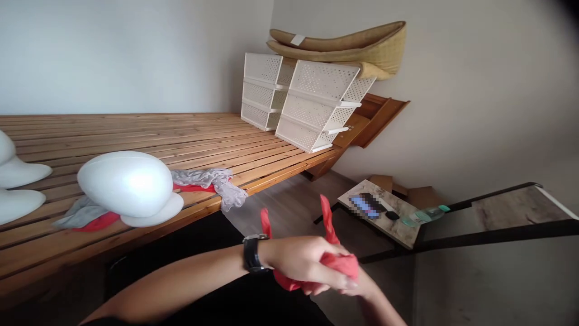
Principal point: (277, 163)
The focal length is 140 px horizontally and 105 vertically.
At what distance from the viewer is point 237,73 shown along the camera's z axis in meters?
1.43

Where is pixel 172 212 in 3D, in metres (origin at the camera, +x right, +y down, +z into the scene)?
(-0.369, 0.227, 0.492)

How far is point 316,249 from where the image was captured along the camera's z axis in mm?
219

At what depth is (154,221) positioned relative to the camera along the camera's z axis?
454 millimetres

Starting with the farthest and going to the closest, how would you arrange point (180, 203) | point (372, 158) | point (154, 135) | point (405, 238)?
point (372, 158) > point (154, 135) > point (405, 238) > point (180, 203)

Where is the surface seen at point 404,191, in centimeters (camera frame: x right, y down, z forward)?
(108.1, 31.6, 120.1)

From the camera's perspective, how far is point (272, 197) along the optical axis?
123.5cm

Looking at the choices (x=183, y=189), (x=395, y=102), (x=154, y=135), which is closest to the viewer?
(x=183, y=189)

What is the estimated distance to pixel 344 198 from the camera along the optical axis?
2.687 ft

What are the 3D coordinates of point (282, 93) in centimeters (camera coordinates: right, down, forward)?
(4.7, -86.8, 131.6)

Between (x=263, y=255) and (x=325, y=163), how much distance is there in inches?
45.67

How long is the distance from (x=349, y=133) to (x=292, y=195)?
88.9 cm

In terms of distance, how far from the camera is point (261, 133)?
1205 millimetres

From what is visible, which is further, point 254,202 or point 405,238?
point 254,202

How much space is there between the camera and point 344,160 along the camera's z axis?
1.55 m

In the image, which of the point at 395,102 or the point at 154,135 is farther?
the point at 395,102

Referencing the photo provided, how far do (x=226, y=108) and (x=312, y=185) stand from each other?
1.47m

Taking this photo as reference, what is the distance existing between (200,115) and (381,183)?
5.919 ft

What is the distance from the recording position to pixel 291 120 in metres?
1.07

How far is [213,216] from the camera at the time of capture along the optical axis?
0.62 meters

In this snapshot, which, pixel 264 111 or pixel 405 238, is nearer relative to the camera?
pixel 405 238

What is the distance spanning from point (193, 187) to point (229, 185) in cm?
15.3

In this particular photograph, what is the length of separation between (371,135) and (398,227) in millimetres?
884
